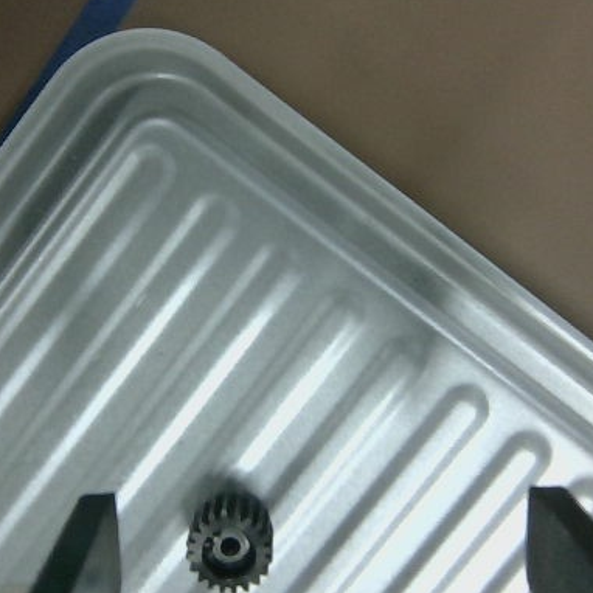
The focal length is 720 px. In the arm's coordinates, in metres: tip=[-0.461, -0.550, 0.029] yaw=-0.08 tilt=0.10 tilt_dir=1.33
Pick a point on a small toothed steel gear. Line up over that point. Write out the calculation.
Small toothed steel gear: at (228, 545)
Where the gripper would land: (310, 475)
Offset right in the picture ≈ -0.021 m
Offset up in the picture ≈ -0.014 m
Picture right, in the arm's axes = (cos(yaw), sin(yaw)) = (cos(-0.08), sin(-0.08)) = (0.997, -0.080)
Picture up, in the arm's axes = (-sin(yaw), cos(yaw)) = (0.080, 0.997)
Move = offset right × picture right + offset up × picture up = -0.021 × (0.997, -0.080) + (-0.014) × (0.080, 0.997) = (-0.022, -0.012) m
New position = tip + move = (-0.461, -0.550) + (-0.022, -0.012) = (-0.483, -0.562) m
Distance to move = √((-0.022)² + (-0.012)²) = 0.025 m
Lined up already (within 0.02 m)? 0.025 ≥ 0.02, so no
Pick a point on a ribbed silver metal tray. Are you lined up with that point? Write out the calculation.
Ribbed silver metal tray: at (174, 301)
Where the gripper would land: (310, 475)
Offset right in the picture ≈ -0.034 m
Offset up in the picture ≈ 0.045 m
Picture right, in the arm's axes = (cos(yaw), sin(yaw)) = (cos(-0.08), sin(-0.08)) = (0.997, -0.080)
Picture up, in the arm's axes = (-sin(yaw), cos(yaw)) = (0.080, 0.997)
Move = offset right × picture right + offset up × picture up = -0.034 × (0.997, -0.080) + 0.045 × (0.080, 0.997) = (-0.030, 0.048) m
New position = tip + move = (-0.461, -0.550) + (-0.030, 0.048) = (-0.491, -0.502) m
Distance to move = √((-0.030)² + 0.048²) = 0.057 m
Lined up (within 0.02 m)? 0.057 ≥ 0.02, so no
